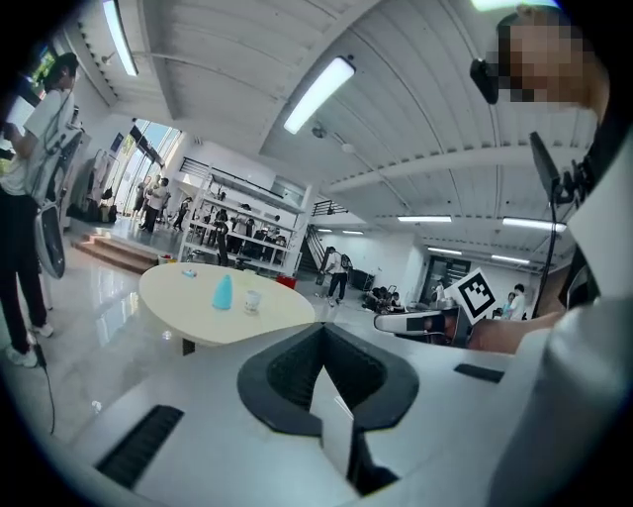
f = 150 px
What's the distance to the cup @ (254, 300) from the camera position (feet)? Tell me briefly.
It's about 2.0 ft away.
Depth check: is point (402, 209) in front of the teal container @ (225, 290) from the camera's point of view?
No.
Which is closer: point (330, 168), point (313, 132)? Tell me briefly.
Point (313, 132) is the nearer one.
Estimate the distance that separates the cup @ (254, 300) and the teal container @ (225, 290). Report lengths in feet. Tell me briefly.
approx 0.4 ft
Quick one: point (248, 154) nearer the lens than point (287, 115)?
No.
